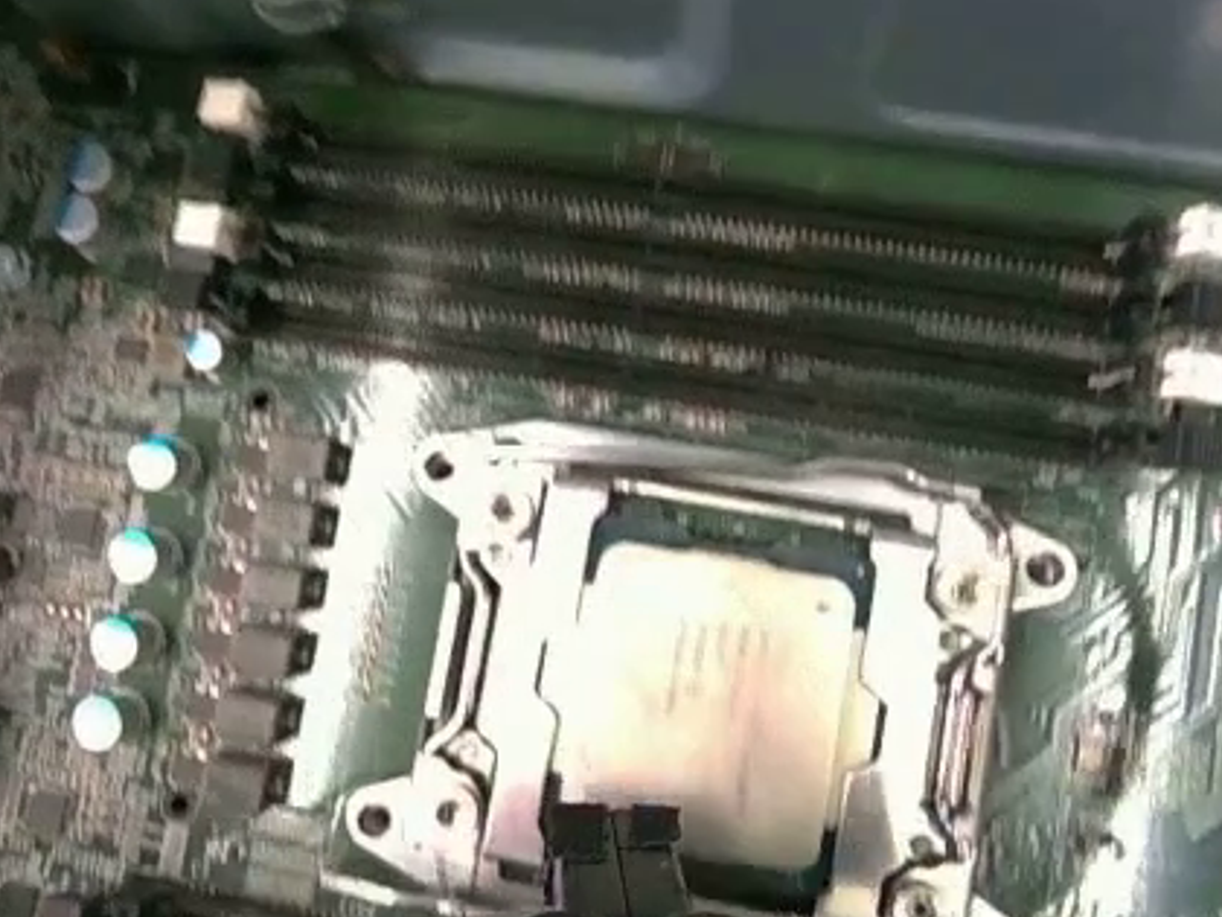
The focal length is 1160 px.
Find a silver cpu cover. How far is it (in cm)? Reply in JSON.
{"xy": [787, 697], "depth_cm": 16.8}
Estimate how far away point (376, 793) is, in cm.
17.9
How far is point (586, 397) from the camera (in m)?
0.184
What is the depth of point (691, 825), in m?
0.167
